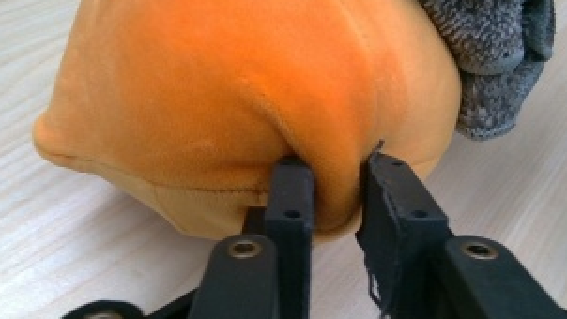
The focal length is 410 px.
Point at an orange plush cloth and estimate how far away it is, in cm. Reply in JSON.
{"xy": [256, 51], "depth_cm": 8.4}
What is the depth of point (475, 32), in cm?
12.8
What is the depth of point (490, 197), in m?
0.211
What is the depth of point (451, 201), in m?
0.205
